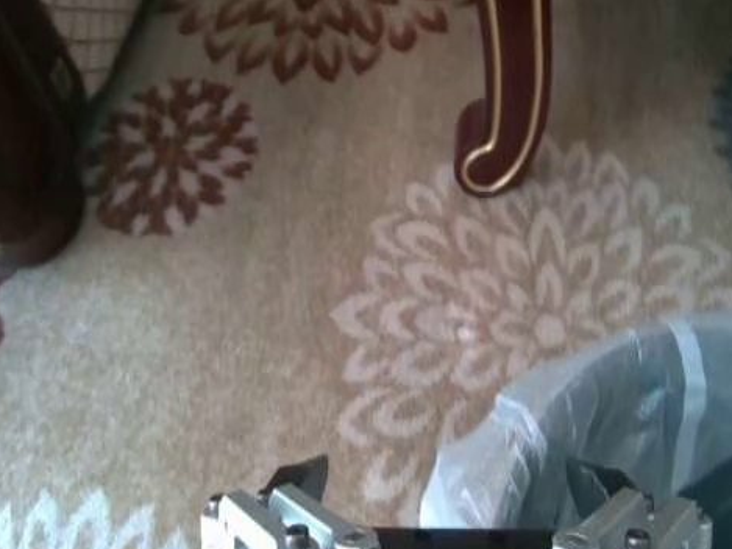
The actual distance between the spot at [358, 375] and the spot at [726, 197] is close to 19.0 in.
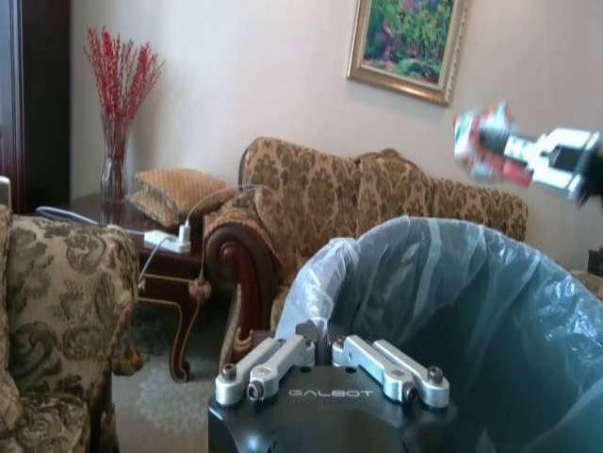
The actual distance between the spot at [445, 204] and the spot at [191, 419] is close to 70.0 in.
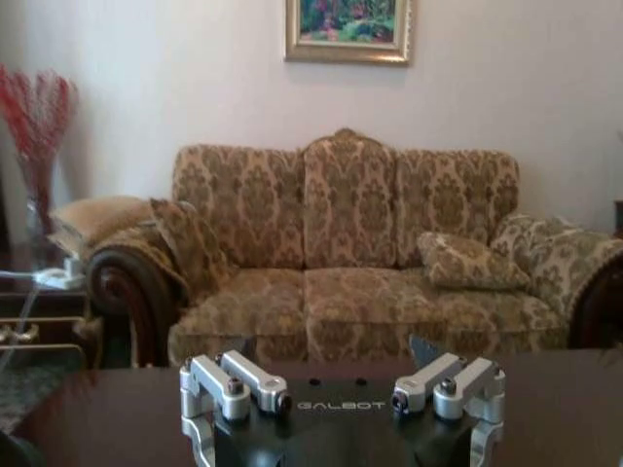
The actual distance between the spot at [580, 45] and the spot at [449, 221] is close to 51.3 in.
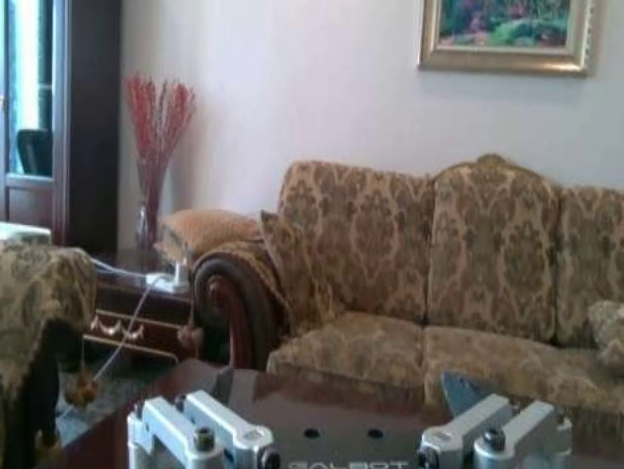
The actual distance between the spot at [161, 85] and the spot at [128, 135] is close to 12.5 in.
